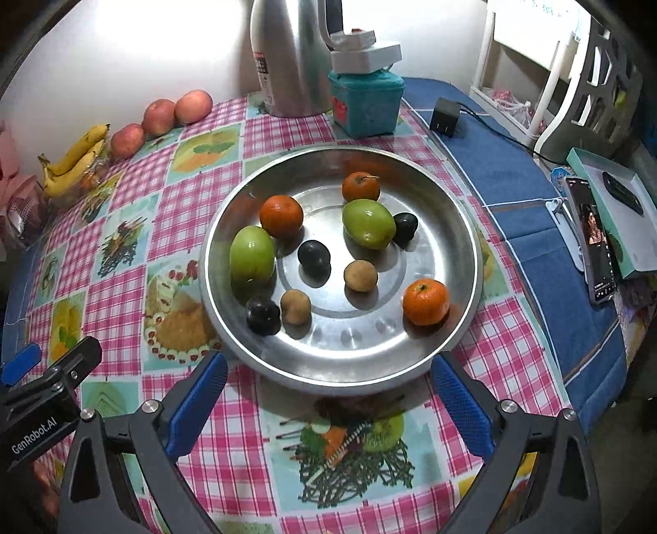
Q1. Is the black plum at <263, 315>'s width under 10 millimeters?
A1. No.

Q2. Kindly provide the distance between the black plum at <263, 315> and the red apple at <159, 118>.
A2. 449 millimeters.

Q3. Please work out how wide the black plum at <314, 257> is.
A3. 24 millimeters.

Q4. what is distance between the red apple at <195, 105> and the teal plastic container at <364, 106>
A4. 310 millimeters.

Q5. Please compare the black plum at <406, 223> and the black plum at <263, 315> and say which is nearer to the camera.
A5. The black plum at <263, 315>.

